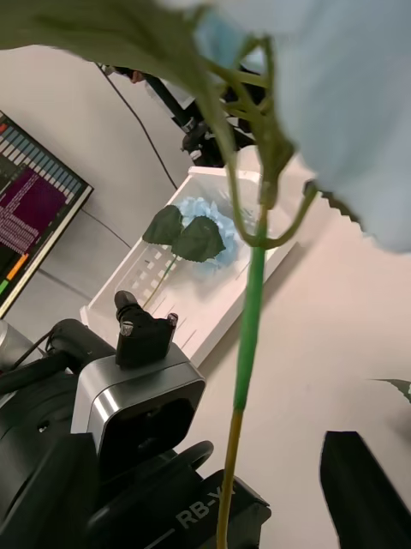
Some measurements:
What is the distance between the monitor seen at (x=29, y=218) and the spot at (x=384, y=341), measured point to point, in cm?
185.0 centimetres

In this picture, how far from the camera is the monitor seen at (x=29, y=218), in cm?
177.8 centimetres

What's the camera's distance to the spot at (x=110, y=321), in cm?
67.1 centimetres

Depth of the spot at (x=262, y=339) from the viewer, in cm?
45.4 centimetres

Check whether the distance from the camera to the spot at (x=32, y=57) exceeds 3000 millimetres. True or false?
False

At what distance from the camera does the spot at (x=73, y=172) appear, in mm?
1884 millimetres

